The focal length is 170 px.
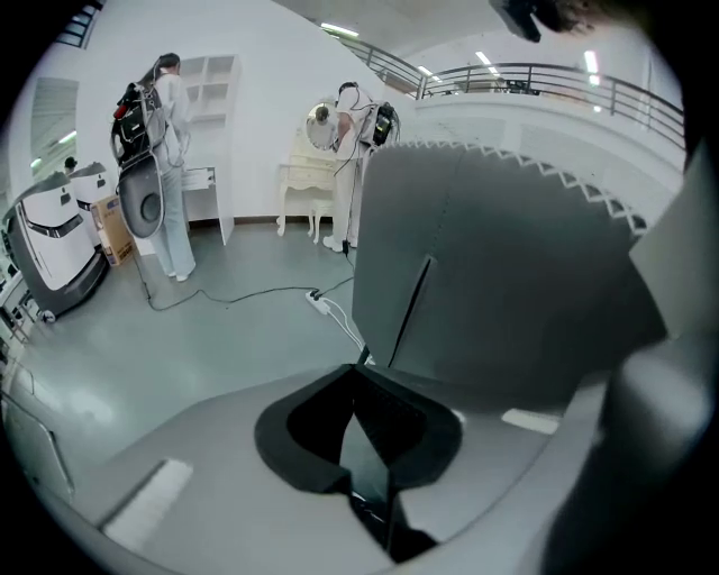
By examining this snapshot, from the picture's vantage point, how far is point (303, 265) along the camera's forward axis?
137.8 cm

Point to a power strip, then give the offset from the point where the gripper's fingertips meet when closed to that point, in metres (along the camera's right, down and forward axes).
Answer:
[319,303], offset (-0.239, 0.063, 0.942)

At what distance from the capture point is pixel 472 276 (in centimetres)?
9.6

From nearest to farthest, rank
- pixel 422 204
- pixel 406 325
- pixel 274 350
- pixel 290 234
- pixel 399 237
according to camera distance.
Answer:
pixel 422 204, pixel 399 237, pixel 406 325, pixel 274 350, pixel 290 234

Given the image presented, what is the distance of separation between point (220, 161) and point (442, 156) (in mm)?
2162

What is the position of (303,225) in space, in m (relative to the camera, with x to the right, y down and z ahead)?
(-0.677, -0.782, 2.078)

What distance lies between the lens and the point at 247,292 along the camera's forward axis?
100.8 centimetres

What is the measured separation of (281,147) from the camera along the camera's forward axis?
1.475m

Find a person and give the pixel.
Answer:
[169, 145]

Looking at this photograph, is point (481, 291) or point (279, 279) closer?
point (481, 291)

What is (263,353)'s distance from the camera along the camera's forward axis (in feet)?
2.421

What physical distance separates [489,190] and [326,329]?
95.2 cm

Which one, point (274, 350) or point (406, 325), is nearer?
point (406, 325)

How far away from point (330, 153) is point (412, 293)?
2.193 m

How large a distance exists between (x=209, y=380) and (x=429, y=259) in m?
0.934

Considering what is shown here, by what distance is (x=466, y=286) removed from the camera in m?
0.102

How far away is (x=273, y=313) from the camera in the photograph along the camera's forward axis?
93.5cm

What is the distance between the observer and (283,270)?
127.5 centimetres

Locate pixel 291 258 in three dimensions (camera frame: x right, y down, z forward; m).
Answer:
(-0.564, -0.232, 1.418)
